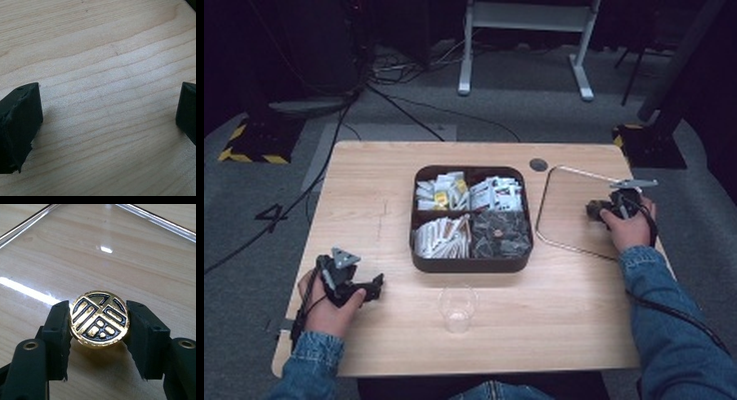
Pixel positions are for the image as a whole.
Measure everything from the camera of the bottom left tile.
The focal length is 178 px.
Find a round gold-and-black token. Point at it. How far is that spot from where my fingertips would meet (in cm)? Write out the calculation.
Where the fingertips would meet: pixel (96, 312), depth ≈ 11.2 cm
Round gold-and-black token: pixel (99, 317), depth ≈ 8.7 cm
Forward = object depth − fingertip depth = 8.7 − 11.2 = -2.5 cm
Right of the fingertips ≈ -0.1 cm
Down from the fingertips ≈ 0.1 cm
Distance = √(forward² + right² + down²) = √((-2.5)² + (-0.1)² + 0.1²) = 2.5 cm
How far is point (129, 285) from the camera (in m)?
0.14
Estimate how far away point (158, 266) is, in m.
0.15
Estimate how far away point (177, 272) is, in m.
0.14
